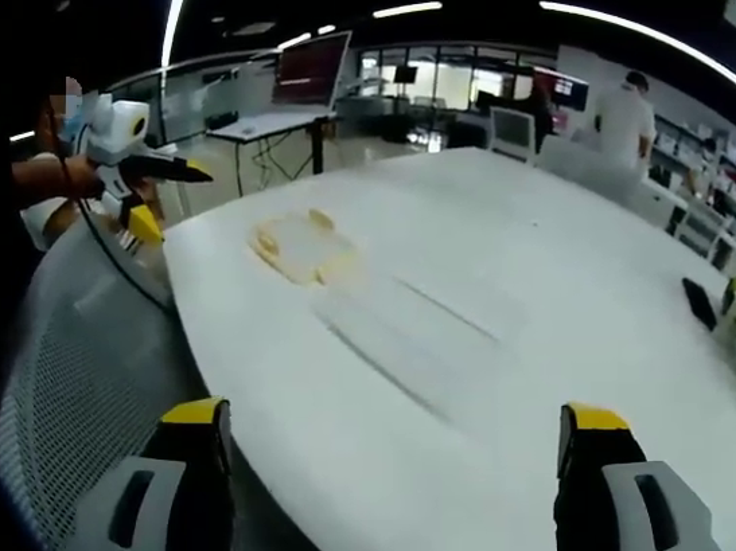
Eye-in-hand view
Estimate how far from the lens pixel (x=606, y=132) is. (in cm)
151 cm.
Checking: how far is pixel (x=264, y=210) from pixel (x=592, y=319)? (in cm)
58 cm.
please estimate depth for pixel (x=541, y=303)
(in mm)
312 mm.
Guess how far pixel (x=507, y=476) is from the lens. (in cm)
16 cm.
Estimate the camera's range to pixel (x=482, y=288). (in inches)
13 in.
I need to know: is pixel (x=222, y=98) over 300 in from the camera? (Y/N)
N.
